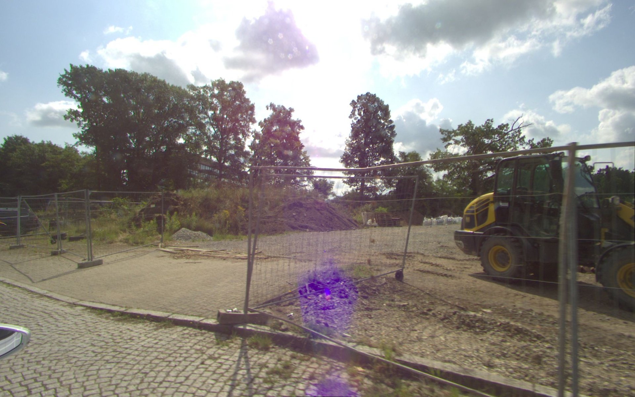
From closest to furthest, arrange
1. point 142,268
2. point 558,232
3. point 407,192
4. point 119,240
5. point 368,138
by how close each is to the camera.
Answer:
point 558,232 → point 142,268 → point 119,240 → point 407,192 → point 368,138

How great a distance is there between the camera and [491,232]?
706 cm

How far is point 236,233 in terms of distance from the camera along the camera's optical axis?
17.7m

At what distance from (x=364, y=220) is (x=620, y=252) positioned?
20.9m

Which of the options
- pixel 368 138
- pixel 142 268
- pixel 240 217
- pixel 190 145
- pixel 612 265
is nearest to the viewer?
pixel 612 265

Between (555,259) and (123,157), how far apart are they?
67.7 metres

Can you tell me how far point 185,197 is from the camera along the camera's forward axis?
64.2ft

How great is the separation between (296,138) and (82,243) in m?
51.7

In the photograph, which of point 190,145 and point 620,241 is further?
point 190,145

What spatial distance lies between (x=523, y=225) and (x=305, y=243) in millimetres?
7662

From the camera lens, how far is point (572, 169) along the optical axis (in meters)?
2.16

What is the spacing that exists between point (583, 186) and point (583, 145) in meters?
0.27

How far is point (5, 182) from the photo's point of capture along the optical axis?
72.1 meters

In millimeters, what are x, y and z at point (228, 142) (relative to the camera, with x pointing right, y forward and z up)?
(-18171, 65813, 12183)

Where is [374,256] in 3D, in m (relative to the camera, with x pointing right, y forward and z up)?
(1.65, 9.44, -1.44)

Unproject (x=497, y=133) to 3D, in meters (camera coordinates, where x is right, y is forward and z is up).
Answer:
(32.94, 59.66, 12.55)

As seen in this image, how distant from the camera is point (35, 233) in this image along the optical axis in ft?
58.6

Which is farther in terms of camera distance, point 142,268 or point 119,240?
point 119,240

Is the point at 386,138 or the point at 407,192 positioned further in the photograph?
the point at 386,138

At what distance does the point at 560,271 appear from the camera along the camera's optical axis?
6.87 metres

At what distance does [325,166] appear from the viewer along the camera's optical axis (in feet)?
11.5

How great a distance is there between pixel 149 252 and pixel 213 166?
5475cm

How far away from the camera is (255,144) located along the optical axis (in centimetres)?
6788
